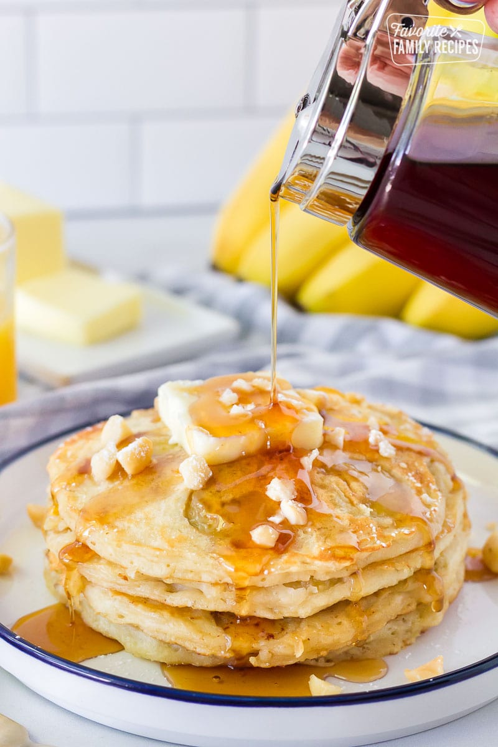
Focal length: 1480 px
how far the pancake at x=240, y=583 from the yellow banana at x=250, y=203 36.8 cm
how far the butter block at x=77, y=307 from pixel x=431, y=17 29.5 cm
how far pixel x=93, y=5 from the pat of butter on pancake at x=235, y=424 58.3 cm
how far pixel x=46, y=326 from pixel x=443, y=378 18.3 cm
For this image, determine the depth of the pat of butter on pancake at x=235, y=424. 46.2 cm
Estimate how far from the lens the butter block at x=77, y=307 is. 68.3 cm
